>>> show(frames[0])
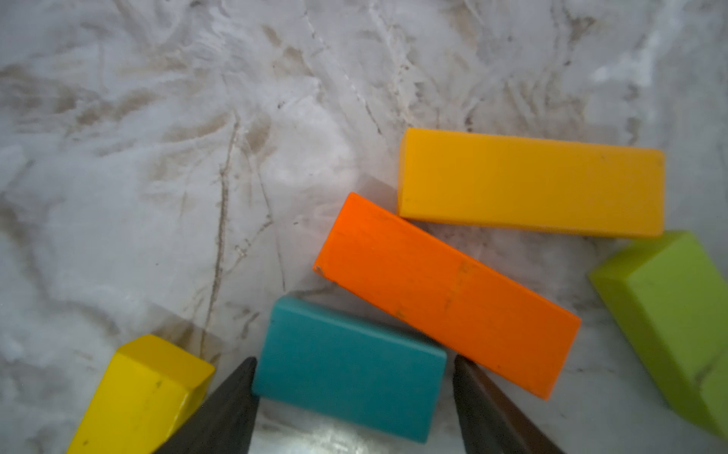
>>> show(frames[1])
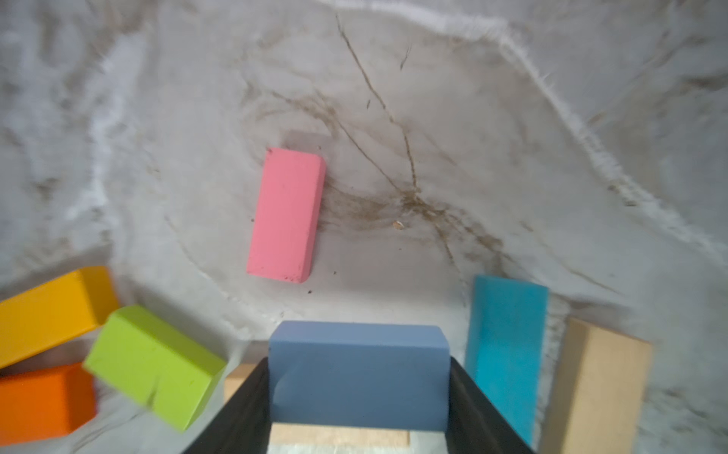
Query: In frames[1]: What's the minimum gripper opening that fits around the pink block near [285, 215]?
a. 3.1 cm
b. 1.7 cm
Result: a.
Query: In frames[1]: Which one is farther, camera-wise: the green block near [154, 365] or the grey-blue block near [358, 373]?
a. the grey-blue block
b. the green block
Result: b.
